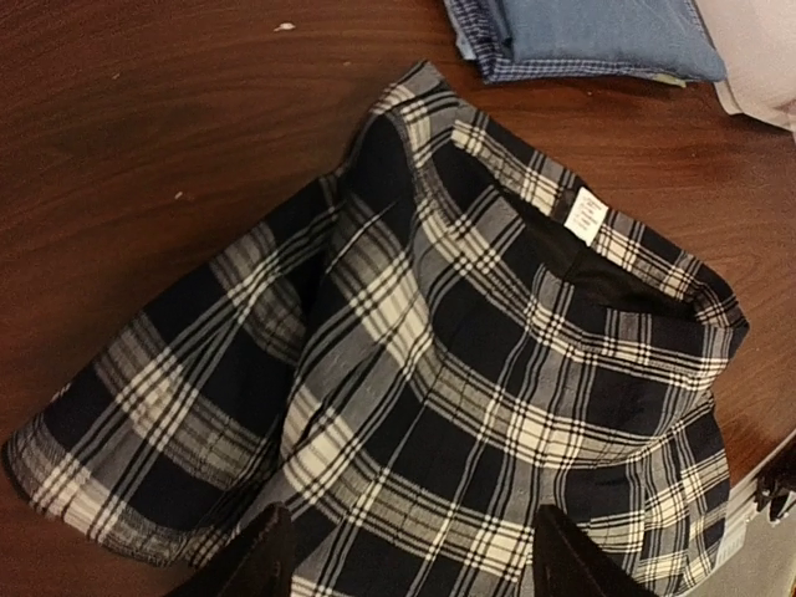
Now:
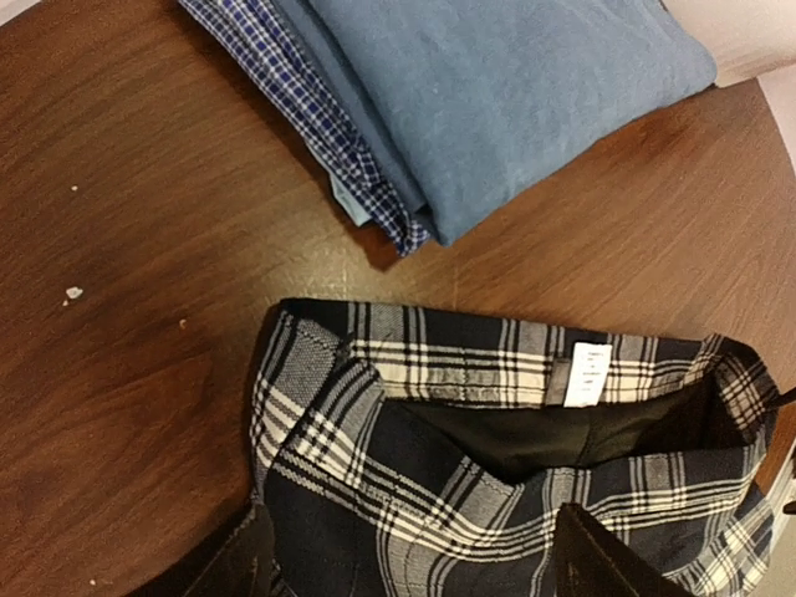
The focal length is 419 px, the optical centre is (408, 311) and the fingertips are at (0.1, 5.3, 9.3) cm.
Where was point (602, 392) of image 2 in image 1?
[594, 240]
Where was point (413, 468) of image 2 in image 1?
[453, 182]
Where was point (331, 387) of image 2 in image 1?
[431, 94]
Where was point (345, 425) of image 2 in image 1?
[430, 116]
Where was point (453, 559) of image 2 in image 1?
[457, 273]
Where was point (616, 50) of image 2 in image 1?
[640, 17]
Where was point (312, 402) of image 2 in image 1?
[420, 94]
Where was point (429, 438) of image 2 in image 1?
[470, 172]
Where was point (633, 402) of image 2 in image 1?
[618, 265]
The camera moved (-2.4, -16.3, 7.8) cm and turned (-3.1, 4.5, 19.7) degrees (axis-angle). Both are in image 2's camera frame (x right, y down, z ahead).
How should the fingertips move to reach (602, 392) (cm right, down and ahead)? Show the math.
In image 1: (594, 240)
Lens distortion: too large to triangulate
Depth by eye ≈ 23.3 cm
Right of the camera ≈ 11.8 cm
Down from the camera ≈ 4.9 cm
Offset = (right, down, depth) − fingertips = (11.8, 4.9, 23.3) − (0.1, 5.3, 9.3) = (11.7, -0.4, 14.0) cm
Between the fingers? no
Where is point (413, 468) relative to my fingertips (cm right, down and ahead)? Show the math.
In image 1: (453, 182)
Lens distortion: small
Without the rotation = (453, 182) rotated by (3.1, -4.5, -19.7) degrees = (370, 155)
Disparity in y = 155 − 468 = -313 px
Pixels from centre = 155 − 311 = -156 px
Depth = (focal length × move down − pixels from centre × move ahead) ÷ disparity = (419 × (-16.3) − (-156) × 7.8) ÷ (-313) = (-6829.7 − (-1216.8)) ÷ (-313) = -5612.9 ÷ (-313) = 17.9 cm
Right of the camera ≈ 0.2 cm
Down from the camera ≈ 7.0 cm
Offset = (right, down, depth) − fingertips = (0.2, 7.0, 17.9) − (0.1, 5.3, 9.3) = (0.1, 1.7, 8.6) cm
Between the fingers? no
